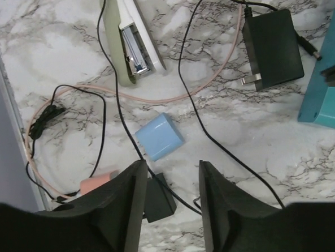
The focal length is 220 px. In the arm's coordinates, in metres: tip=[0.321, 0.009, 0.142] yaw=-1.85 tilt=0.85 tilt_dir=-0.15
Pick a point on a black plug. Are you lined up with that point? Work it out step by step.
Black plug: at (274, 48)
Spot straight below the gripper: (191, 150)
Offset right in the picture ≈ 0.089 m
Offset up in the picture ≈ 0.108 m
Picture right, in the arm's axes = (cos(yaw), sin(yaw)) = (cos(-1.85), sin(-1.85)) = (-0.276, -0.961)
Picture up, in the arm's axes = (-sin(yaw), cos(yaw)) = (0.961, -0.276)
Move = offset right * picture right + offset up * picture up = 0.089 * (-0.276, -0.961) + 0.108 * (0.961, -0.276) = (0.079, -0.115) m
New position = tip + move = (0.321, 0.009) + (0.079, -0.115) = (0.400, -0.106) m
Length of the move = sqrt(0.079^2 + (-0.115)^2) = 0.140 m
Lined up (within 0.02 m)? 0.140 >= 0.02, so no
